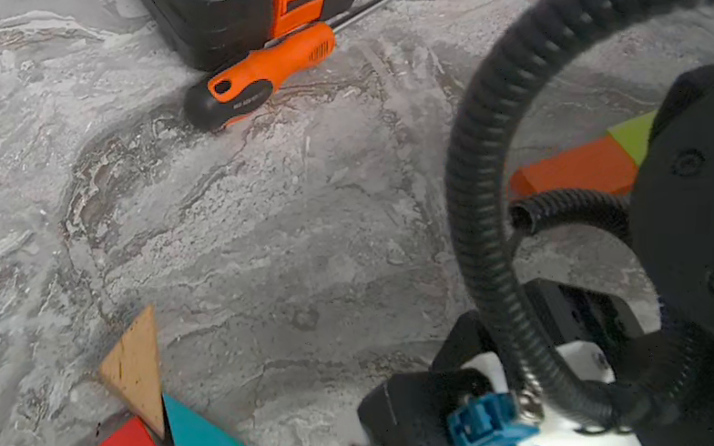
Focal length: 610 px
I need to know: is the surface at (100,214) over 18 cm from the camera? yes
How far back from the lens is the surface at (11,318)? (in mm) Depth: 295 mm.
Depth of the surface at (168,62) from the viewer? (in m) That's 0.387 m.
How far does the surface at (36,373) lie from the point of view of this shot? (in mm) Around 289 mm.
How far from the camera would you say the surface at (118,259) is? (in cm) About 32.3 cm.
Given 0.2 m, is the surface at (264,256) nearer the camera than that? no
